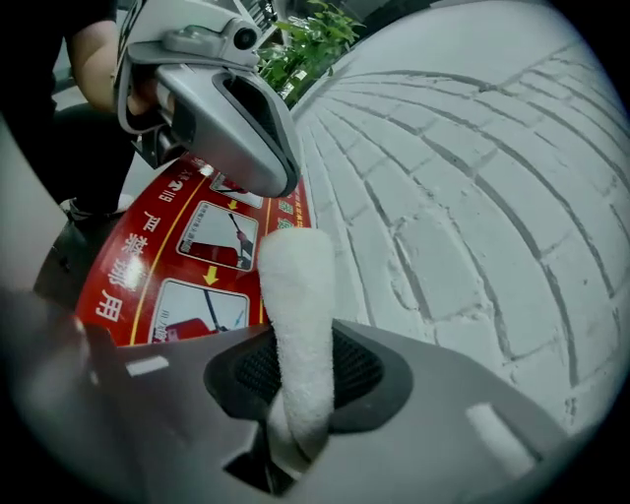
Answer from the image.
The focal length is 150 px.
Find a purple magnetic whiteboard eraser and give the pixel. purple magnetic whiteboard eraser not visible
How far do you reckon point (224,271) is from point (443,292)? In cm, please. 19.7
At which pixel can you see a white cloth, and how far away, in cm? (295,286), 8.2 cm
